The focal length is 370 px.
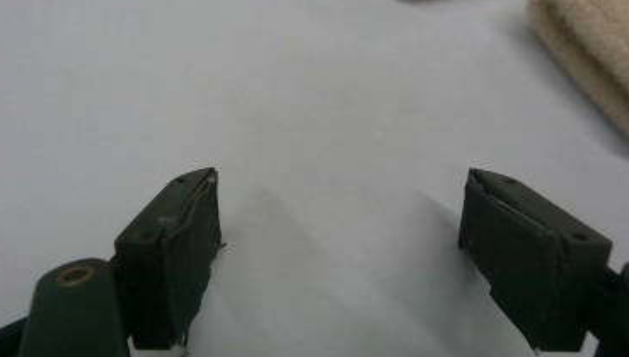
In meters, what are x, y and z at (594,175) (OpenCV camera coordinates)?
(0.092, -0.001, 0.123)

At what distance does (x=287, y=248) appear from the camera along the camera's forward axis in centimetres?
11.0

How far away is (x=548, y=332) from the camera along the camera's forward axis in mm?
67

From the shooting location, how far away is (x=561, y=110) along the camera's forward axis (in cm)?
13.5

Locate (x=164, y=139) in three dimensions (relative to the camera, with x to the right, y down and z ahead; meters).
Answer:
(-0.052, -0.014, 0.127)

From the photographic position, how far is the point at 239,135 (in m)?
0.13

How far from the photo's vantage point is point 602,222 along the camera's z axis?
0.377 ft

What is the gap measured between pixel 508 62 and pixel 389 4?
5.5 centimetres

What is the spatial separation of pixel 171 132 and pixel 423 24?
0.11 metres

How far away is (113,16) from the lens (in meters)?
0.15

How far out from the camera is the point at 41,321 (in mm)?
51

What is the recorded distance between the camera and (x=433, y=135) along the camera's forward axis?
0.13 metres

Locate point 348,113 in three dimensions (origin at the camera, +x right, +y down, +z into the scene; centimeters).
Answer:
(1.2, -2.3, 13.2)

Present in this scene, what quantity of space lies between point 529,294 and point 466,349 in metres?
0.04

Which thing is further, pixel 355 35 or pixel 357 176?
pixel 355 35

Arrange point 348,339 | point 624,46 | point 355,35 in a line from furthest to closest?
1. point 355,35
2. point 624,46
3. point 348,339

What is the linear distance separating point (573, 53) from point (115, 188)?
16.6cm

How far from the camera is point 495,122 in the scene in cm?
13.2

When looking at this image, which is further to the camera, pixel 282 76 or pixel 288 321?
pixel 282 76

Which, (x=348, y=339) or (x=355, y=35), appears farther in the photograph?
(x=355, y=35)

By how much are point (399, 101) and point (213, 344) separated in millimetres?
99

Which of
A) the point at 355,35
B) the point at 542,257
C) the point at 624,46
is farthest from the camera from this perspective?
the point at 355,35

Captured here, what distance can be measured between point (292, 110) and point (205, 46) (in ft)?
0.16
